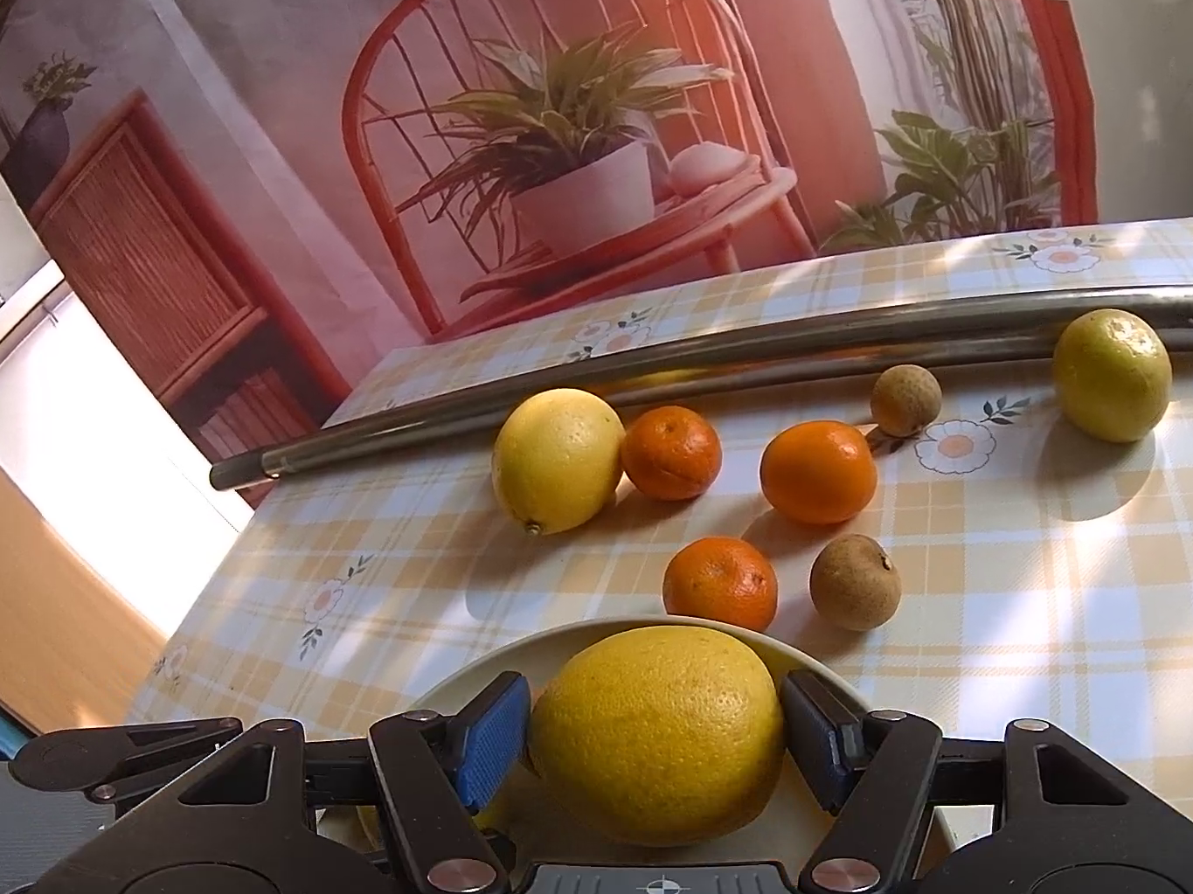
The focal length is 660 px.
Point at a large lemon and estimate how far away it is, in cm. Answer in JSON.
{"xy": [559, 459], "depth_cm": 24.8}
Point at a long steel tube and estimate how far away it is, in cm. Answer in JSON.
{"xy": [773, 349], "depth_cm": 27.2}
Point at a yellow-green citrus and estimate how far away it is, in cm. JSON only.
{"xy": [1112, 376], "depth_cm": 17.2}
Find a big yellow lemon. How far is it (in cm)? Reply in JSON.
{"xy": [660, 734], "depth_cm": 11.2}
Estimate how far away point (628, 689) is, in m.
0.118
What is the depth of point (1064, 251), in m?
0.284
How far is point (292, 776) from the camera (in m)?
0.070
